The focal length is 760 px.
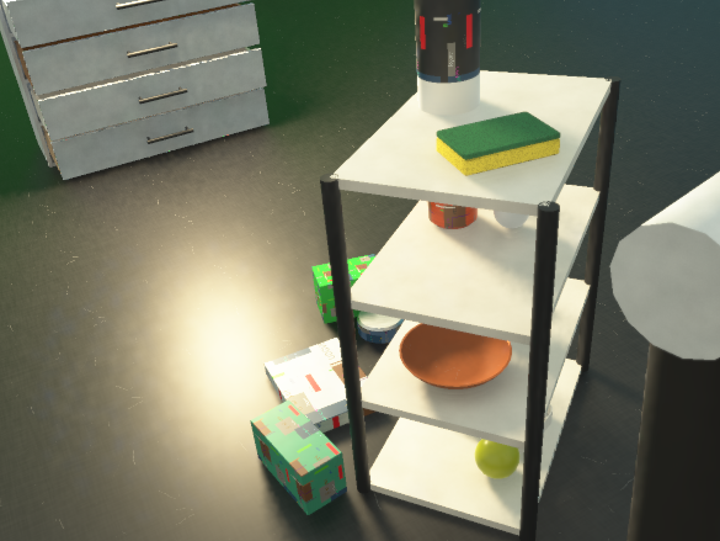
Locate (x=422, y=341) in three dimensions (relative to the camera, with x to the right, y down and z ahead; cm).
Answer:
(8.5, 9.7, 103.0)

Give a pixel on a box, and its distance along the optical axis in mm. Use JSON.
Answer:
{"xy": [314, 383], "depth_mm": 1215}

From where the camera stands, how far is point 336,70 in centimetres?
259.4

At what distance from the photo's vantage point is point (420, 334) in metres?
1.033

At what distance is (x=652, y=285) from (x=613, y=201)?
4.219 feet

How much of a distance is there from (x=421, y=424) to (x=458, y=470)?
0.338 ft

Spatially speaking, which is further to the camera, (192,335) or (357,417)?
(192,335)

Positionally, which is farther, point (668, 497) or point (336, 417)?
point (336, 417)

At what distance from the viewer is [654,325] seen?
1.569 feet

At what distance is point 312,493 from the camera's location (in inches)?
39.82

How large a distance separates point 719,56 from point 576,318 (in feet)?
5.701

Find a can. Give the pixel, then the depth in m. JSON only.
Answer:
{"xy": [377, 327], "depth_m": 1.310}

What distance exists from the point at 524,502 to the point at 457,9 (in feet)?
1.919

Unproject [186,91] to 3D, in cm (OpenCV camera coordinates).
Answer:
(-45.4, -46.7, 198.4)

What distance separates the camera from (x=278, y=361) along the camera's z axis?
4.165 ft

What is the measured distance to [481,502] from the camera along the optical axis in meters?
1.008

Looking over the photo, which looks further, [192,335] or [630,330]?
[192,335]

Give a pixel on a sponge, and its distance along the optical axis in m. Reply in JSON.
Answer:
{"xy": [497, 143], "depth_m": 0.778}

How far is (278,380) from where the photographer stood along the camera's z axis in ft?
4.035

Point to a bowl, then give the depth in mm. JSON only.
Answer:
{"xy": [453, 356], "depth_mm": 1015}

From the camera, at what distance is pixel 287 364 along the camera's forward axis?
1262 millimetres
